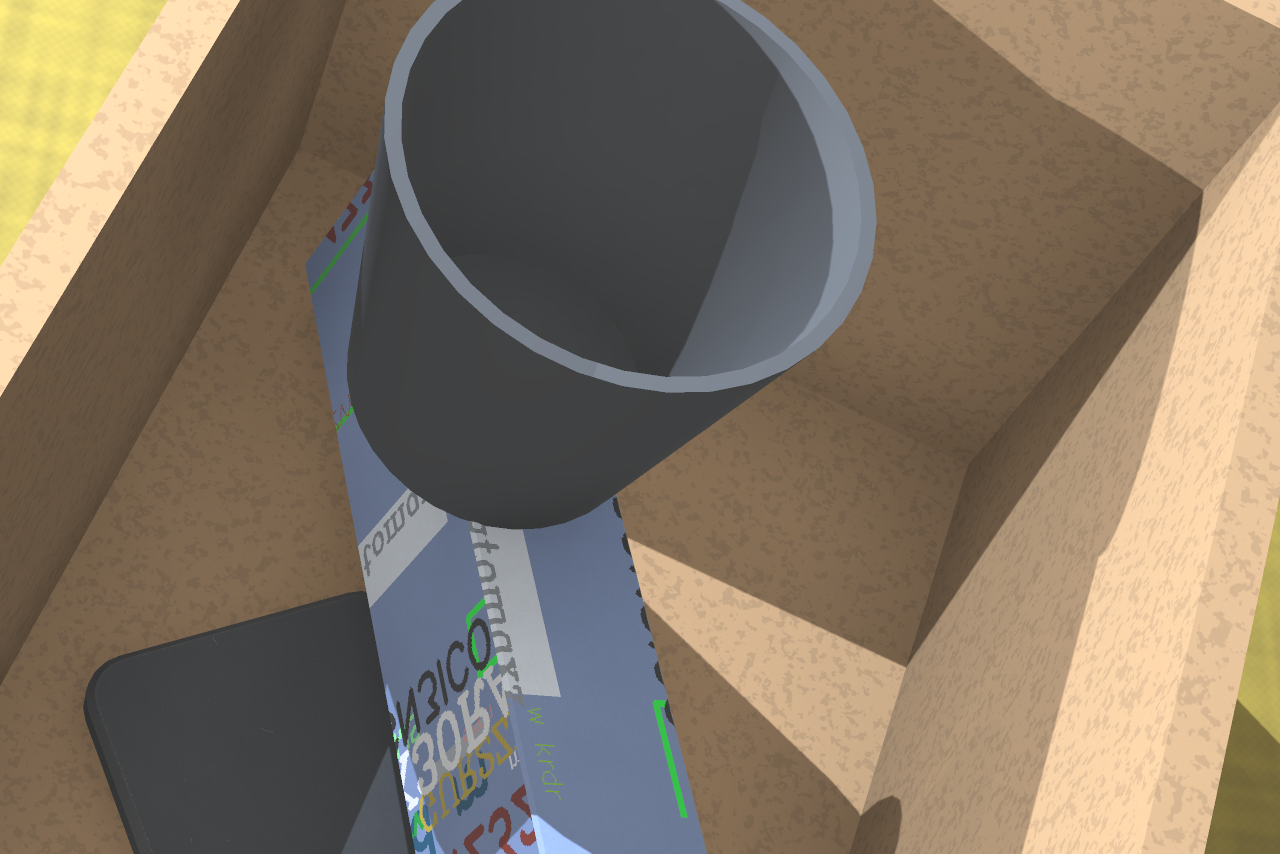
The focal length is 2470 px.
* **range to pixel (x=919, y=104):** 52 centimetres
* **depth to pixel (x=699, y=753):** 55 centimetres
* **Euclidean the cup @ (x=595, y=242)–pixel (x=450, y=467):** 7 centimetres
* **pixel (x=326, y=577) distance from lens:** 54 centimetres
